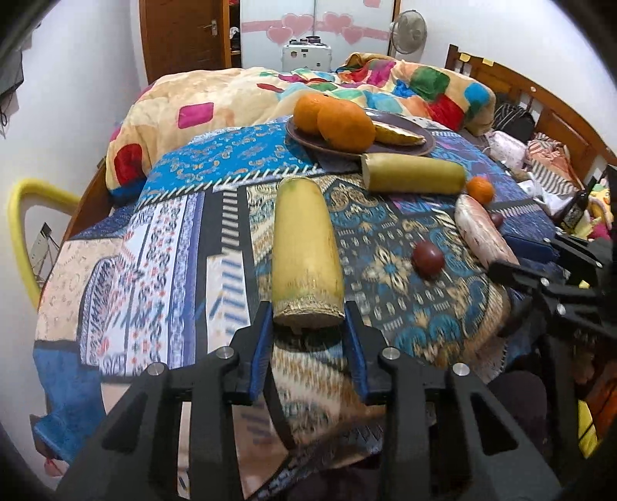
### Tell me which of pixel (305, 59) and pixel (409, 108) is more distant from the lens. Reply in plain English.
Looks like pixel (305, 59).

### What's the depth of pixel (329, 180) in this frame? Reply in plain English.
Roughly 8.6 in from the viewpoint.

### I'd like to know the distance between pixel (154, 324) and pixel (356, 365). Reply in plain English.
Around 4.7 in, point to point.

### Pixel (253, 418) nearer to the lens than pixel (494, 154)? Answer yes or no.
yes

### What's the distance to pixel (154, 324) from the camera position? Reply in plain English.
Estimated at 4.7 in.

